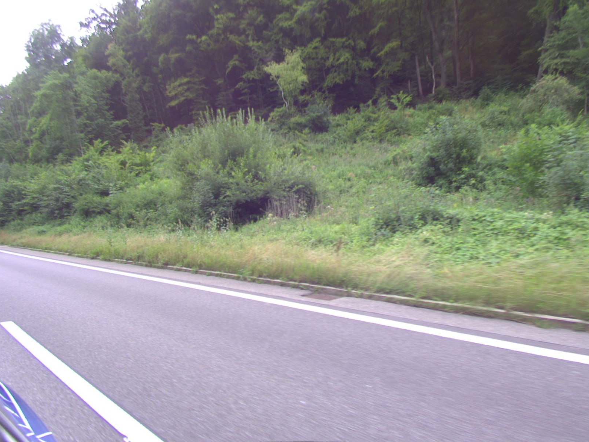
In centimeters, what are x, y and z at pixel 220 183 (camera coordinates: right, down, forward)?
(-427, -212, 2142)

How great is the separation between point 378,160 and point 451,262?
89.2ft

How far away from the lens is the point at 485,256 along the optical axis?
7.31 meters

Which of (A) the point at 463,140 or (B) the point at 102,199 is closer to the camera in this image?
(A) the point at 463,140

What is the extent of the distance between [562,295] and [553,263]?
1043 millimetres

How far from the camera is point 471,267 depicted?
7.01 metres

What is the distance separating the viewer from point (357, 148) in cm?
4227

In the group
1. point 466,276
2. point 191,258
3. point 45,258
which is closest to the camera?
point 466,276

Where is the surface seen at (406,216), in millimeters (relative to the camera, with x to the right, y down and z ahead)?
(4024, -164, 12994)

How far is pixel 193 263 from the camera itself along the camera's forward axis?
39.3 ft

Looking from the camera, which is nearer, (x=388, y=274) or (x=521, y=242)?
(x=388, y=274)

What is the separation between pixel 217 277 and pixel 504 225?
7.98 m

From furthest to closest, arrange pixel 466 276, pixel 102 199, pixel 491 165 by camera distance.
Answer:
pixel 102 199 > pixel 491 165 > pixel 466 276

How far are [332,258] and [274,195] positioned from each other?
11244mm

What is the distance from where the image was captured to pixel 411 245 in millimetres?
9773

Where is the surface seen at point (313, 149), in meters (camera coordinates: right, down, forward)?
(2.12, -7.50, 39.79)

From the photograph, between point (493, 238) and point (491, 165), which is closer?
point (493, 238)

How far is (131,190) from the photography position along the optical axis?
1314 inches

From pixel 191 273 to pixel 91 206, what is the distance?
22.4 metres

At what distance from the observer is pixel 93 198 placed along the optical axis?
31.1 m

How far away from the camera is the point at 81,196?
31814mm

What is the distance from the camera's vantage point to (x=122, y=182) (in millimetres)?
33472

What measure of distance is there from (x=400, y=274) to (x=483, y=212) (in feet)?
22.7
